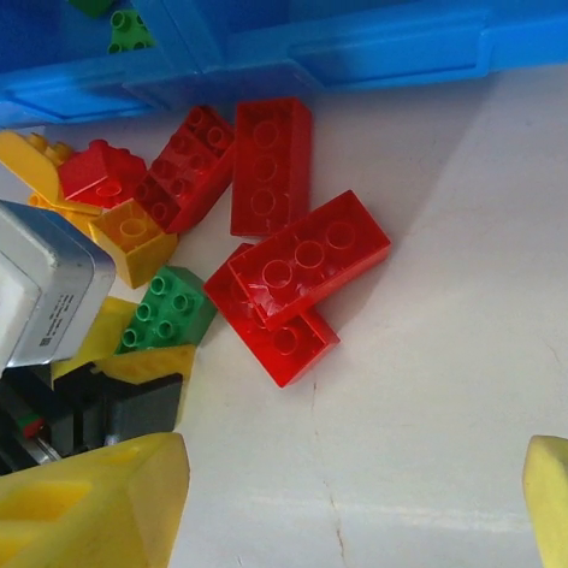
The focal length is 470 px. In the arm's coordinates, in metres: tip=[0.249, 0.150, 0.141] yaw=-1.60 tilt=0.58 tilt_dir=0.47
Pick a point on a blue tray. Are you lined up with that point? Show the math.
Blue tray: pixel (78, 83)
Going straight down, the gripper lands at: (439, 372)
Offset right in the picture ≈ -0.157 m
Offset up in the picture ≈ 0.132 m
Picture right, in the arm's axes = (cos(yaw), sin(yaw)) = (cos(-1.60), sin(-1.60)) = (-0.029, -1.000)
Picture up, in the arm's axes = (-sin(yaw), cos(yaw)) = (1.000, -0.029)
Move = offset right * picture right + offset up * picture up = -0.157 * (-0.029, -1.000) + 0.132 * (1.000, -0.029) = (0.137, 0.153) m
Target = tip + move = (0.249, 0.150) + (0.137, 0.153) = (0.386, 0.303) m
Distance to move = sqrt(0.137^2 + 0.153^2) = 0.205 m
Lined up (within 0.02 m)? 0.205 >= 0.02, so no
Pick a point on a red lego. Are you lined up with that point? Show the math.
Red lego: pixel (273, 129)
Going straight down, the gripper lands at: (439, 372)
Offset right in the picture ≈ -0.073 m
Offset up in the picture ≈ 0.113 m
Picture right, in the arm's axes = (cos(yaw), sin(yaw)) = (cos(-1.60), sin(-1.60)) = (-0.029, -1.000)
Picture up, in the arm's axes = (-sin(yaw), cos(yaw)) = (1.000, -0.029)
Move = offset right * picture right + offset up * picture up = -0.073 * (-0.029, -1.000) + 0.113 * (1.000, -0.029) = (0.115, 0.070) m
Target = tip + move = (0.249, 0.150) + (0.115, 0.070) = (0.364, 0.220) m
Distance to move = sqrt(0.115^2 + 0.070^2) = 0.135 m
Lined up (within 0.02 m)? 0.135 >= 0.02, so no
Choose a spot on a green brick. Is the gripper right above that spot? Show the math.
Green brick: pixel (175, 315)
Going straight down, the gripper lands at: (439, 372)
Offset right in the picture ≈ -0.130 m
Offset up in the picture ≈ 0.025 m
Picture right, in the arm's axes = (cos(yaw), sin(yaw)) = (cos(-1.60), sin(-1.60)) = (-0.029, -1.000)
Picture up, in the arm's axes = (-sin(yaw), cos(yaw)) = (1.000, -0.029)
Move = offset right * picture right + offset up * picture up = -0.130 * (-0.029, -1.000) + 0.025 * (1.000, -0.029) = (0.029, 0.129) m
Target = tip + move = (0.249, 0.150) + (0.029, 0.129) = (0.278, 0.279) m
Distance to move = sqrt(0.029^2 + 0.129^2) = 0.132 m
Lined up (within 0.02 m)? 0.132 >= 0.02, so no
